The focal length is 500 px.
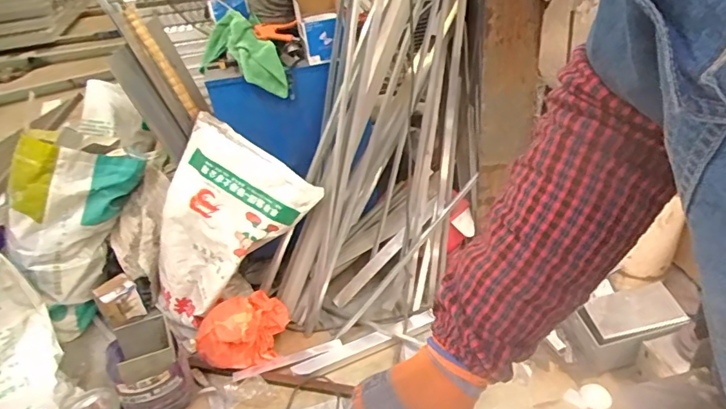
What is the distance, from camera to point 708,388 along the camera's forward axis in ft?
1.606

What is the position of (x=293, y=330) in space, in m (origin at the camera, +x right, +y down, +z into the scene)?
(-0.222, 0.404, 1.587)

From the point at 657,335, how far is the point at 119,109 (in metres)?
1.898

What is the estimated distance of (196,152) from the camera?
1422mm

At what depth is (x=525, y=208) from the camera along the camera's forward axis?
39.4 cm

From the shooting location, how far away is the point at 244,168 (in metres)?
1.416

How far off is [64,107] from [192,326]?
1.154 meters

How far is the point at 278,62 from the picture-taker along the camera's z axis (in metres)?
1.479

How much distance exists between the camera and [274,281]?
162.9 cm

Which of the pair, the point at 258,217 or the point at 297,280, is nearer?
the point at 258,217

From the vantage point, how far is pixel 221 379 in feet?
4.815

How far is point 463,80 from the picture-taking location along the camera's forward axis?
1.571m

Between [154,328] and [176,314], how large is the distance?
231mm

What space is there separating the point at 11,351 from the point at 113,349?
0.296 meters

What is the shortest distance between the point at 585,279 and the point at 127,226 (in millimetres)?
1566

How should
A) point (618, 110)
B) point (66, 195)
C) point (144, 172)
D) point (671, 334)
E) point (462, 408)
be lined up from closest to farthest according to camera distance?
point (618, 110)
point (462, 408)
point (671, 334)
point (66, 195)
point (144, 172)

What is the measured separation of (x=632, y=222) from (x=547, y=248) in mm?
68

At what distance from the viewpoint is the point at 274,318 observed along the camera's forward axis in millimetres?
1527

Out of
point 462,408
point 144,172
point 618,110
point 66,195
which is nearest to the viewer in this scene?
point 618,110

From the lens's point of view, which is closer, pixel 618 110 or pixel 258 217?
pixel 618 110

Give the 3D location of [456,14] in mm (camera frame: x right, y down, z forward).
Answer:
(280, -567, 1480)

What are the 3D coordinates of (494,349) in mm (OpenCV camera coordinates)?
(102, 112, 383)

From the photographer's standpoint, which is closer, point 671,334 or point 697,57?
point 697,57
